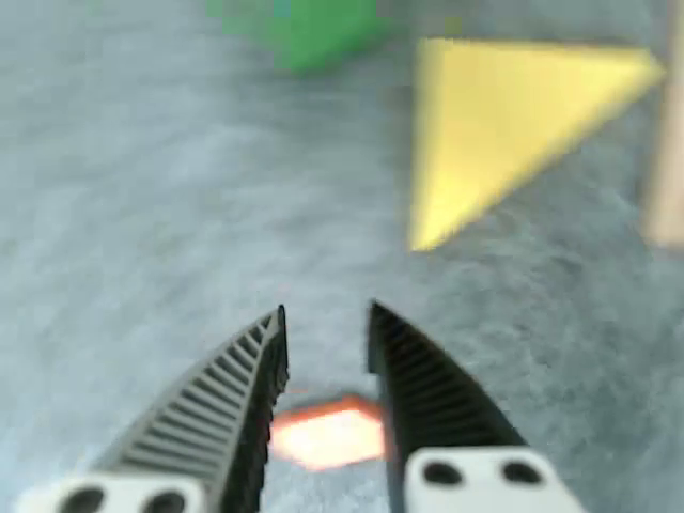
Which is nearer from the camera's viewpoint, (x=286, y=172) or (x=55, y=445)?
(x=286, y=172)

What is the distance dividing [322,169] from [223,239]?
46mm

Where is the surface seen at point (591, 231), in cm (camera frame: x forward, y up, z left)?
(17.7, 1.0, -9.1)

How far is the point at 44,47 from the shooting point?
15.9cm

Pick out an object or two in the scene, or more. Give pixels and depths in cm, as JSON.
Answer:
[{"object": "yellow triangle", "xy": [502, 119], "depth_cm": 15.8}]

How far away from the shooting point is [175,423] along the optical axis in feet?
0.288

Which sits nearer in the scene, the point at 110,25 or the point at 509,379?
the point at 110,25

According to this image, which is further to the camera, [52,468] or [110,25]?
[52,468]

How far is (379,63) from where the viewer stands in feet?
0.520

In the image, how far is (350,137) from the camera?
0.548 feet

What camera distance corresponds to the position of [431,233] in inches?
6.77

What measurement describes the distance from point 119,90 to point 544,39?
5.53 inches

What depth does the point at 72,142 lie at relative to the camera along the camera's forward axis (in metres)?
0.170

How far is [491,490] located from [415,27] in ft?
0.445

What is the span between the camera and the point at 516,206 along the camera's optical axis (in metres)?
0.174

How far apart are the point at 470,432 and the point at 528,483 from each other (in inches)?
0.56

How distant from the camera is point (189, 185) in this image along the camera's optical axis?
0.175m

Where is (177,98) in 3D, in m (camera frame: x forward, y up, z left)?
(0.164, 0.054, 0.055)
